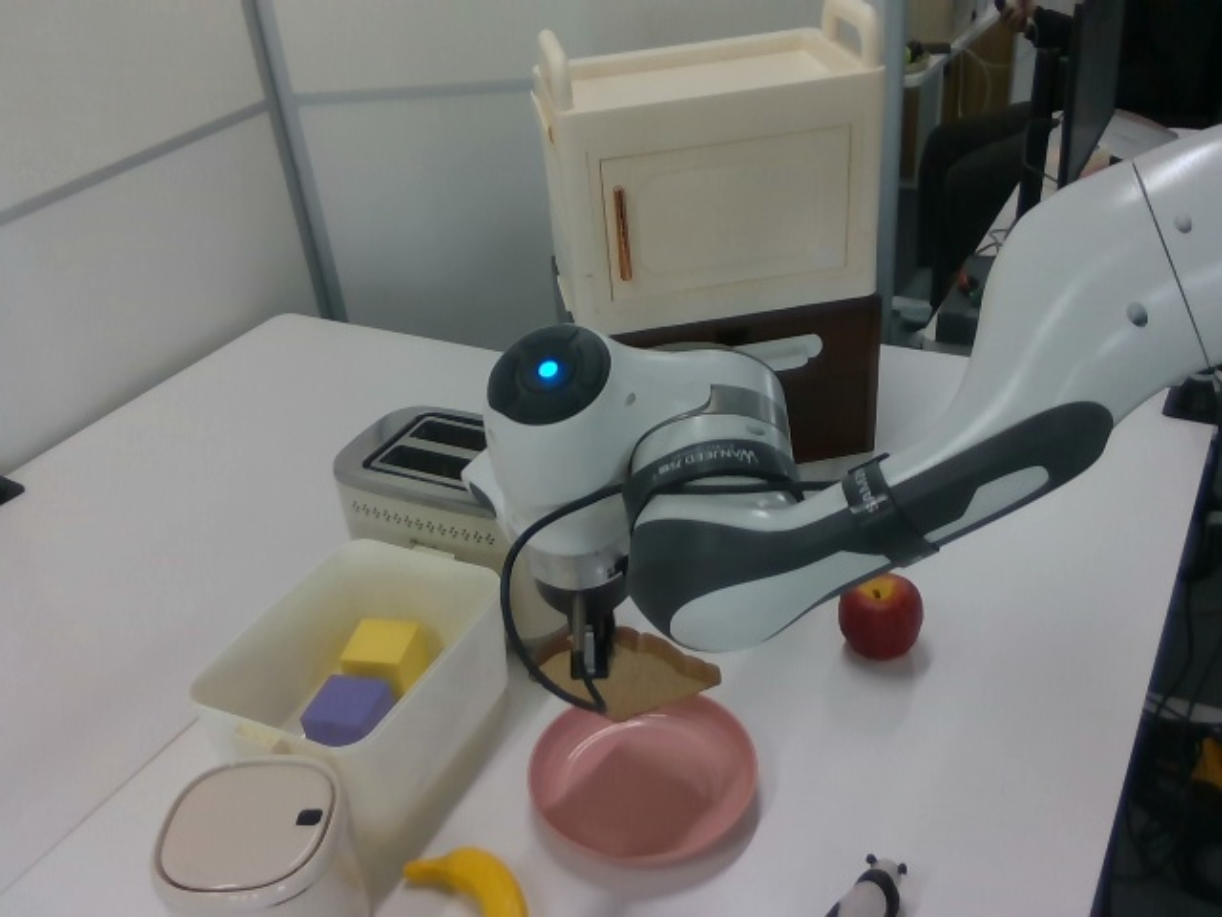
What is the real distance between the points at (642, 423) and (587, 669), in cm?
24.3
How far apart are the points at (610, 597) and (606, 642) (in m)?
0.10
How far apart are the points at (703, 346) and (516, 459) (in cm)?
13.2
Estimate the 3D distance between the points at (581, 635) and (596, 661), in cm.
2.2
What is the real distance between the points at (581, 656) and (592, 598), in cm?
7.1
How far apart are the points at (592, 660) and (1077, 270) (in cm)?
42.7
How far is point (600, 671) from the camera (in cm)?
81.8
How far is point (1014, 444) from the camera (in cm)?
54.5
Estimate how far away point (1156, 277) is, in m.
0.53
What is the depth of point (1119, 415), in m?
0.56
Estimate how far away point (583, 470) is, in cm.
64.3
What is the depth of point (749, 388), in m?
0.66
